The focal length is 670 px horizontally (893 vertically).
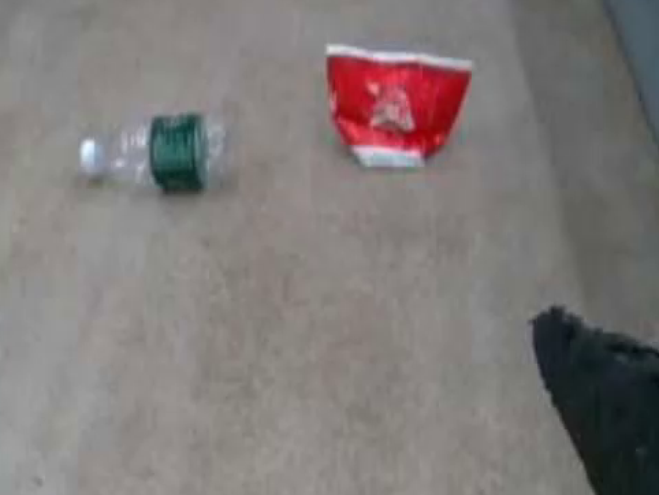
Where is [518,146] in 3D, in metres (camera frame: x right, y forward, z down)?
(0.214, 0.839, -0.084)

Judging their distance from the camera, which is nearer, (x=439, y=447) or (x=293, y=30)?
(x=439, y=447)

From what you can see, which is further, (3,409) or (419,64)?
(419,64)

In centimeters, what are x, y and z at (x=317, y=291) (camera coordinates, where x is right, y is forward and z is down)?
(-1.3, 67.1, 3.4)

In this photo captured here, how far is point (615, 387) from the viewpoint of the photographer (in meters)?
0.11

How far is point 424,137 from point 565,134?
17.5 cm

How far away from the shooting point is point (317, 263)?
698mm

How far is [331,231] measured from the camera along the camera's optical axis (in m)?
0.73

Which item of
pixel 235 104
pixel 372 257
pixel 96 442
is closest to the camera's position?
pixel 96 442

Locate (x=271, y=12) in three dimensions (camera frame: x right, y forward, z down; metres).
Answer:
(-0.092, 1.056, -0.267)

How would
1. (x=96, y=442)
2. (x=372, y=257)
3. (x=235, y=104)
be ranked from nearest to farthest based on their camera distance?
(x=96, y=442), (x=372, y=257), (x=235, y=104)

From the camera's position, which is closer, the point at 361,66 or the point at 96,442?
the point at 96,442

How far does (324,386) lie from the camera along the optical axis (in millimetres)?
595

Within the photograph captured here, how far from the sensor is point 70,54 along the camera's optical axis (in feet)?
3.20

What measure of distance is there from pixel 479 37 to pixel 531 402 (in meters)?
0.52

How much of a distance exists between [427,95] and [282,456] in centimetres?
37.9

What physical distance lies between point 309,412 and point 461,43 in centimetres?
56.0

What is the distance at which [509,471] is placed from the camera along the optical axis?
55.0cm

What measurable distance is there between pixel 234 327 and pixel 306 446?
0.421 ft

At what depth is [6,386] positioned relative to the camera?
57.5 cm

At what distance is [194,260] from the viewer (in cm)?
69.4

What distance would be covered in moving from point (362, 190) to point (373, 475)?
0.30 meters

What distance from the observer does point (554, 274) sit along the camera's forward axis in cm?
70.0
